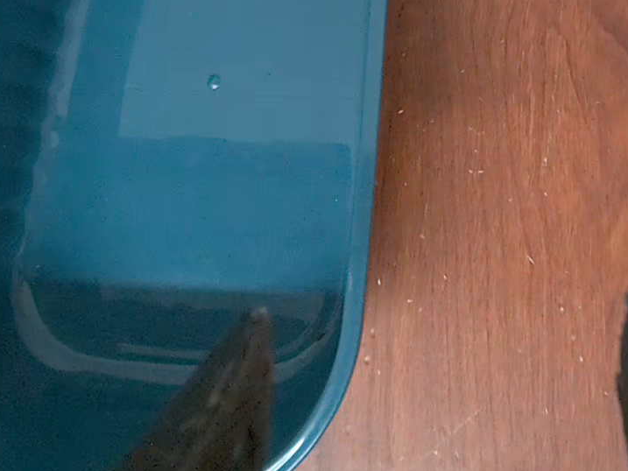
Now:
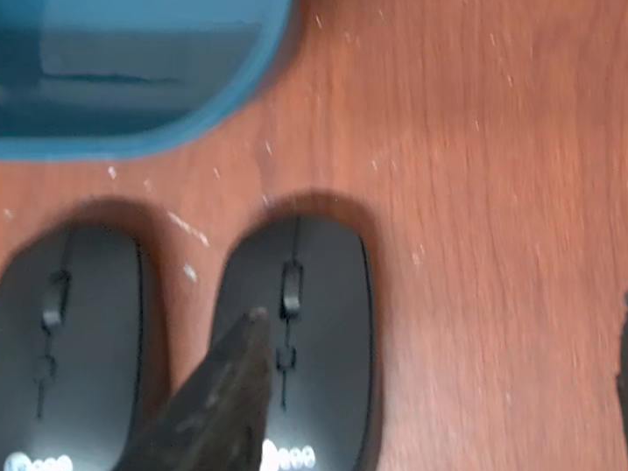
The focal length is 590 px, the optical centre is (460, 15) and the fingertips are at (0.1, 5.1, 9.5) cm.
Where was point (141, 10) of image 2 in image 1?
[205, 267]
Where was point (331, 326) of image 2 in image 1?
out of view
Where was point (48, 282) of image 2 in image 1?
out of view
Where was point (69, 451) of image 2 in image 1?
out of view
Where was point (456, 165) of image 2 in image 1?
[524, 457]
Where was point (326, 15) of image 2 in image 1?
[387, 275]
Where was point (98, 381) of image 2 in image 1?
out of view
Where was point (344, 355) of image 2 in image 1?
out of view
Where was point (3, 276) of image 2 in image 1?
out of view
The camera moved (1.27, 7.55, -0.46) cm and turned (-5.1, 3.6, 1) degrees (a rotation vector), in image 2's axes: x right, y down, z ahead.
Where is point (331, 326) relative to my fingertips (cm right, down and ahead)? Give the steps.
Match in image 1: out of view, so can't triangulate
Depth: about 19.7 cm
Right of the camera: about -4.3 cm
Down from the camera: about 9.7 cm
Offset = (right, down, depth) - fingertips = (-4.3, 9.7, 19.7) - (0.1, 5.1, 9.5) = (-4.4, 4.6, 10.2) cm
Between the fingers? no
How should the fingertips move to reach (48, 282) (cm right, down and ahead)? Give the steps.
Match in image 1: out of view, so can't triangulate
Depth: about 20.3 cm
Right of the camera: about -14.2 cm
Down from the camera: about 8.6 cm
Offset = (right, down, depth) - fingertips = (-14.2, 8.6, 20.3) - (0.1, 5.1, 9.5) = (-14.3, 3.5, 10.8) cm
Between the fingers? no
